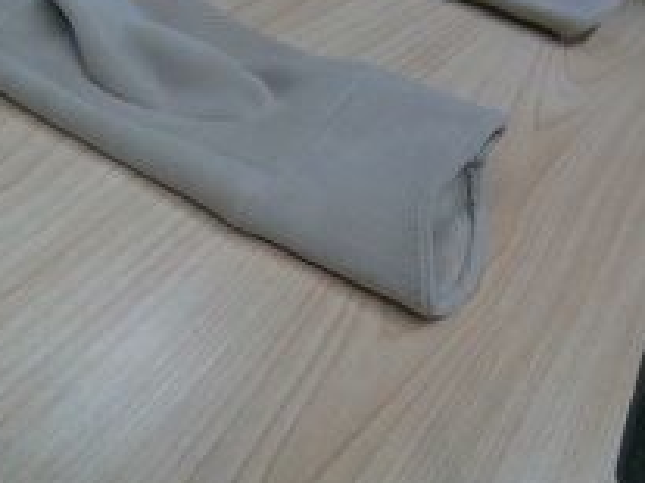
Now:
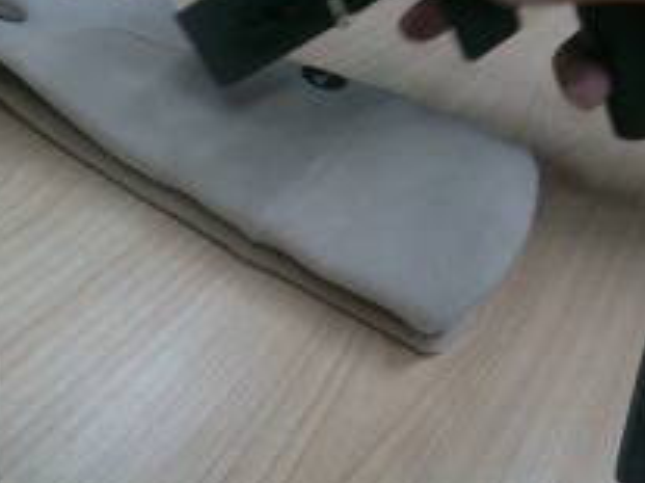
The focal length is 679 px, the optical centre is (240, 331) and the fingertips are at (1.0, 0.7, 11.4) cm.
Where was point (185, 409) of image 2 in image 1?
[168, 380]
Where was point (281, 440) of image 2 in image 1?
[271, 412]
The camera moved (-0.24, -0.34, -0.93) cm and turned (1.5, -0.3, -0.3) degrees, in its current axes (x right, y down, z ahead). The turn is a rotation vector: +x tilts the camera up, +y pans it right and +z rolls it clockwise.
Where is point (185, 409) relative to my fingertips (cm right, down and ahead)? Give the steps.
In image 1: (168, 380)
Lens distortion: small
Without the rotation = (168, 380) rotated by (-1.5, 0.3, 0.3) degrees = (171, 398)
Parallax in x = 171 - 185 = -14 px
Pixels from centre = 171 - 240 = -69 px
Depth = (focal length * move right - pixels from centre * move ahead) / parallax = (679 * (-0.24) - (-69) * (-0.93)) / (-14) = (-162.96 - 64.17) / (-14) = -227.13 / (-14) = 16.2 cm
Right of the camera = (x - centre x) * depth / focal length = (185 - 240) * 16.2 / 679 = -1.3 cm
Down from the camera = (y - centre y) * depth / focal length = (409 - 331) * 16.2 / 679 = 1.9 cm
From the fingertips = (right, down, depth) - fingertips = (-1.3, 1.9, 16.2) - (1.0, 0.7, 11.4) = (-2.3, 1.2, 4.8) cm
Is that point where the fingertips would close? no
